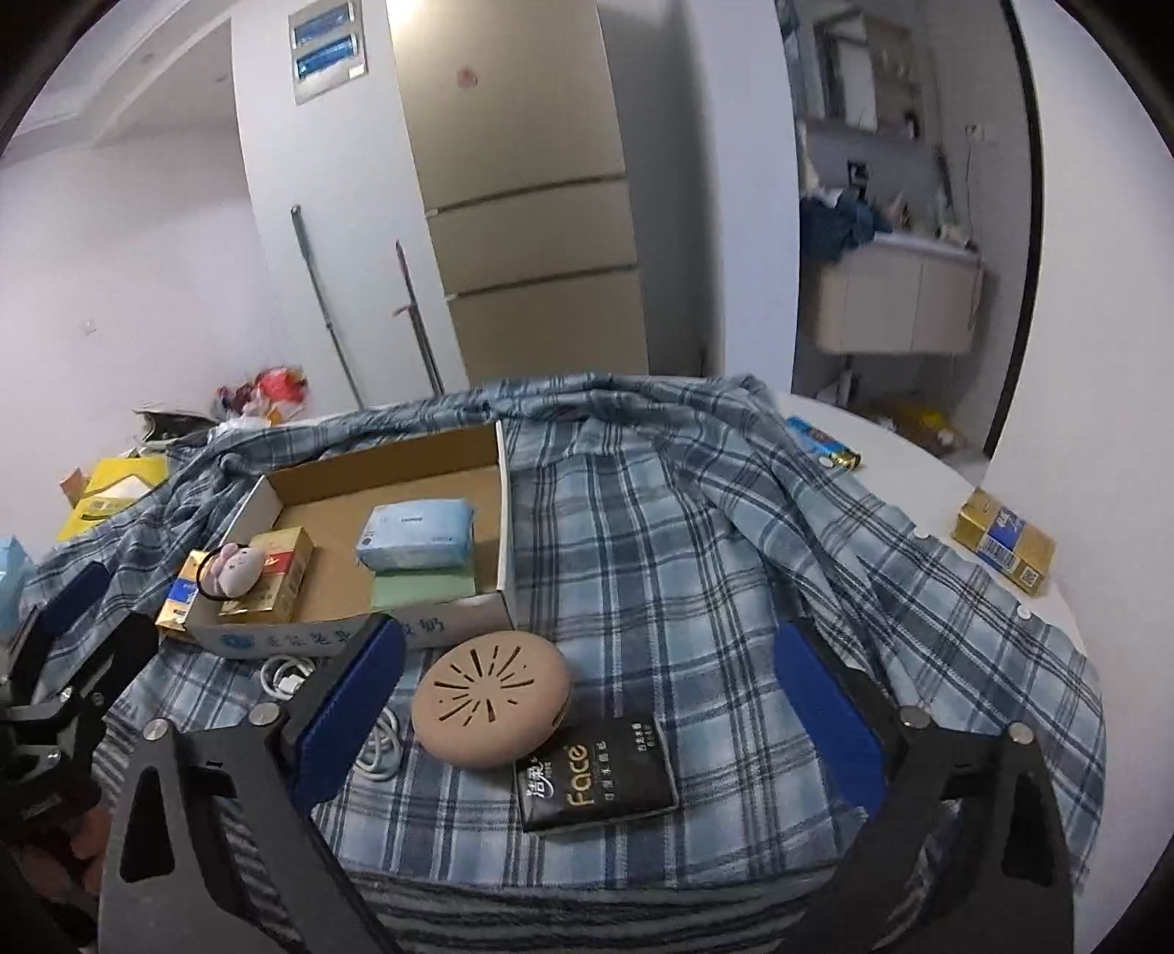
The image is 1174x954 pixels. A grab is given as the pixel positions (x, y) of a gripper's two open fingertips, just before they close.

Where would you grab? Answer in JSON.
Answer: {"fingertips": [[448, 786], [581, 669]]}

